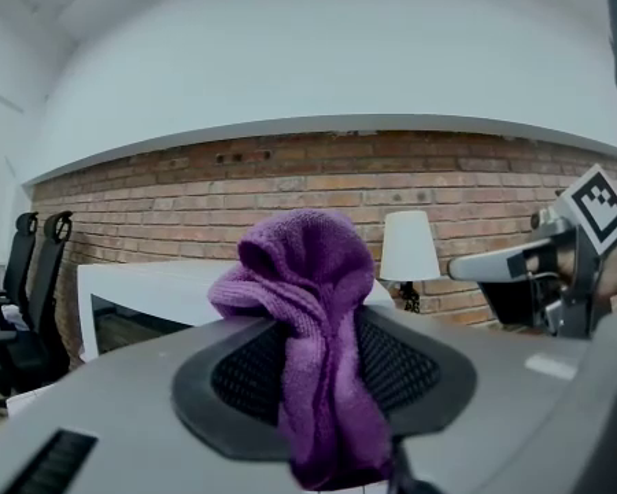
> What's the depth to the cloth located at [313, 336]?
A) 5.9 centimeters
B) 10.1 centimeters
B) 10.1 centimeters
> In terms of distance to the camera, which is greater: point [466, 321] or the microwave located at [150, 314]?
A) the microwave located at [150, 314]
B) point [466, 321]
B) point [466, 321]
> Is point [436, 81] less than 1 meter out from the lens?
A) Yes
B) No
A) Yes
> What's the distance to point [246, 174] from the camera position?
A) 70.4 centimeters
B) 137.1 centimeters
A) 70.4 centimeters
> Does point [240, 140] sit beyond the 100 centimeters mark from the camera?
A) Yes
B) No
B) No
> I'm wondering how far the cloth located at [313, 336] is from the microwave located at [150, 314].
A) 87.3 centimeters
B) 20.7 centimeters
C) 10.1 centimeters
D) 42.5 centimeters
B) 20.7 centimeters
